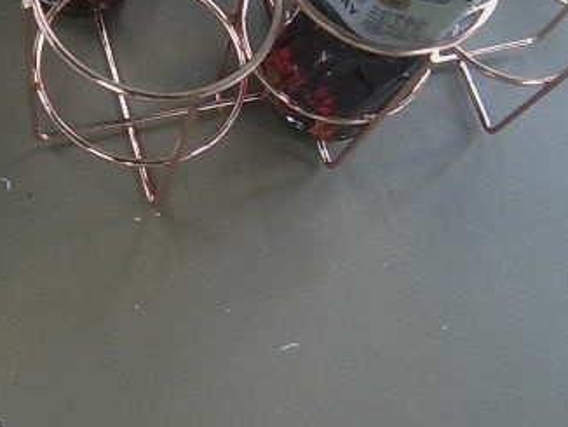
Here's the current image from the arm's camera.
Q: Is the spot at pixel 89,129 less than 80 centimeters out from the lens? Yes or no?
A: Yes
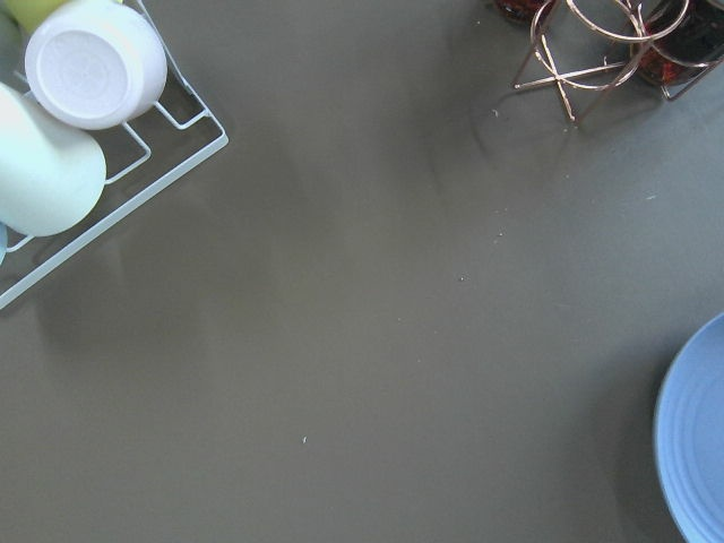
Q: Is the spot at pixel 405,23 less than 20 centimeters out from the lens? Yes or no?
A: No
